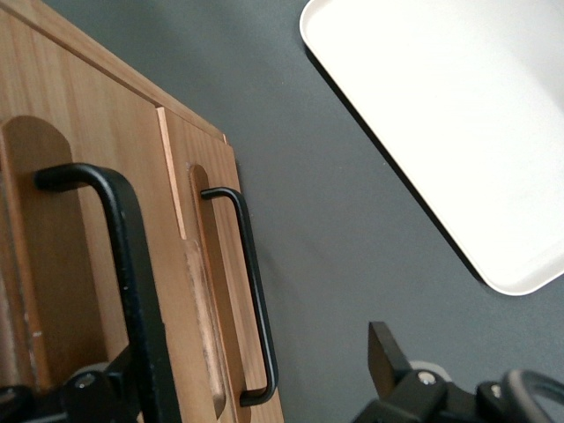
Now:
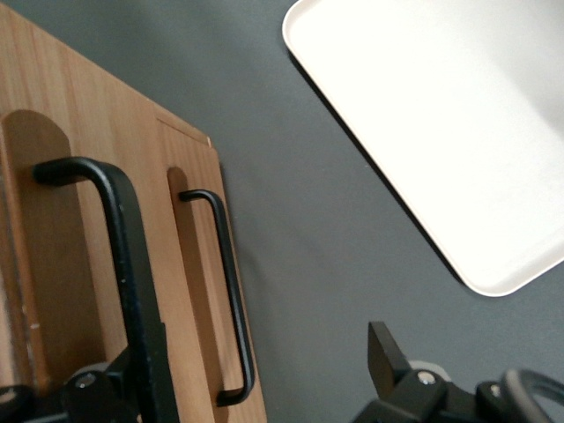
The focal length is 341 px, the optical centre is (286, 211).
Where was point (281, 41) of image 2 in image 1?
[298, 37]
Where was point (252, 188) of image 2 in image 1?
[268, 185]
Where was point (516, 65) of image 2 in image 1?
[538, 61]
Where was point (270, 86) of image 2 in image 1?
[287, 83]
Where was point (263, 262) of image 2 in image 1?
[279, 260]
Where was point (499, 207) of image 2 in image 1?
[519, 205]
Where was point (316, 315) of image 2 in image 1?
[333, 314]
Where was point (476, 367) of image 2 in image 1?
[495, 367]
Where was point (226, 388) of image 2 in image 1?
[247, 388]
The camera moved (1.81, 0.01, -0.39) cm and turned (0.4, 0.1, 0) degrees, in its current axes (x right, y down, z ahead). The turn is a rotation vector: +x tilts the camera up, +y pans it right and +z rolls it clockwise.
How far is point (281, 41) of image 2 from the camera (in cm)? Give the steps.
Same point in image 1: (298, 37)
Lens distortion: small
Corrected for the turn = (298, 37) rotated by (-0.4, -0.1, 0) degrees = (297, 40)
Disparity in x = 297 - 281 = 16 px
Pixels from centre = 297 - 286 = 11 px
Depth = (focal length * move right - pixels from centre * move ahead) / disparity = (341 * 1.81 - 11 * (-0.39)) / 16 = (617.21 - (-4.29)) / 16 = 621.5 / 16 = 38.8 cm
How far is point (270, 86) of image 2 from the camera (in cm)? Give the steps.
Same point in image 1: (287, 83)
Lens distortion: small
Corrected for the turn = (287, 83) rotated by (-0.4, -0.1, 0) degrees = (286, 86)
Disparity in x = 286 - 270 = 16 px
Pixels from centre = 286 - 286 = 0 px
Depth = (focal length * move right - pixels from centre * move ahead) / disparity = (341 * 1.81 - 0 * (-0.39)) / 16 = (617.21 - 0) / 16 = 617.21 / 16 = 38.6 cm
